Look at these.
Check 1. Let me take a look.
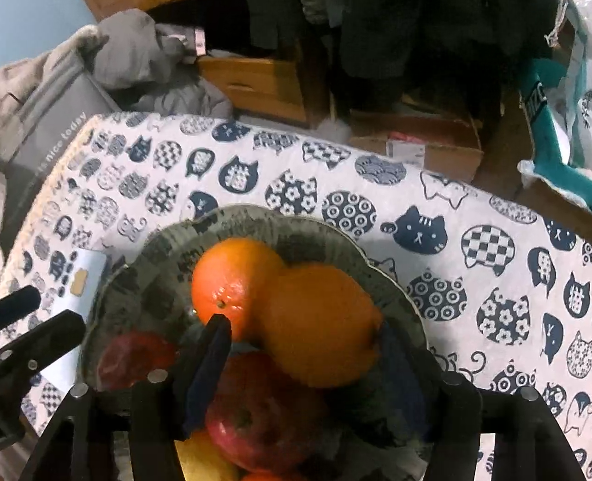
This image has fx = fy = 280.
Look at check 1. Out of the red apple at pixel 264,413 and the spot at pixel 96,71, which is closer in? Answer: The red apple at pixel 264,413.
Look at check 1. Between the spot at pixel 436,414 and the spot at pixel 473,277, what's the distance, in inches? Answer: 5.1 inches.
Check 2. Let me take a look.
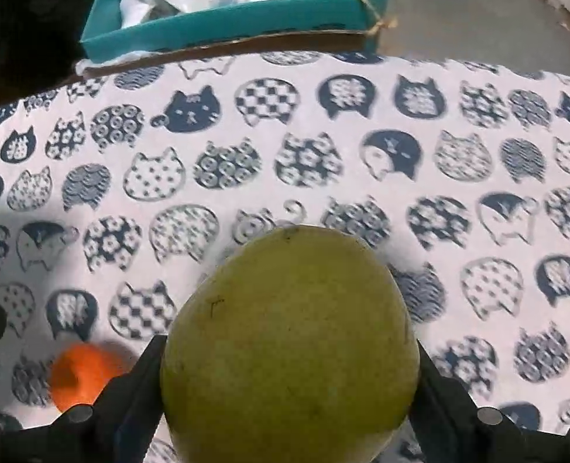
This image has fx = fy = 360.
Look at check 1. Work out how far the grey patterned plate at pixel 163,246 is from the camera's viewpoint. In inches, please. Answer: 8.5 inches.
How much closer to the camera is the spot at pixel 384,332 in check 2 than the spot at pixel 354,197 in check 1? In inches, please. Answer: 4.8 inches.
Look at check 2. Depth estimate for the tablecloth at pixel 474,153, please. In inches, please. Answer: 8.4 inches.
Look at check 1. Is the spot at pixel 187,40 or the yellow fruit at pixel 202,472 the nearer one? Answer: The yellow fruit at pixel 202,472.
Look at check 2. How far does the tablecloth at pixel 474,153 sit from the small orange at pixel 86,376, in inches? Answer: 10.2 inches.
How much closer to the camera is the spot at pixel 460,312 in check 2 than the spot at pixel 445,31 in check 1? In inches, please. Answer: 4.6 inches.
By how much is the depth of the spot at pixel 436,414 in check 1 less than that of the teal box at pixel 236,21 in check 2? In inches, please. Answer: 10.8 inches.
